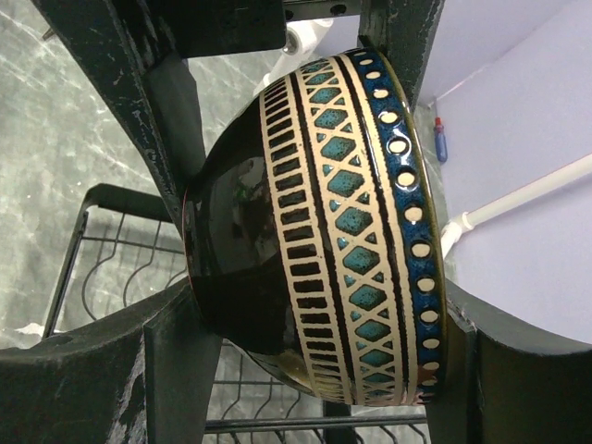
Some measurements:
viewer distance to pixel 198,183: 112 millimeters
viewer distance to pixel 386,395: 96 millimeters
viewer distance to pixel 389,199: 80 millimeters
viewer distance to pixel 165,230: 462 millimeters
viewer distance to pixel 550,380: 47 millimeters
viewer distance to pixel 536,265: 576 millimeters
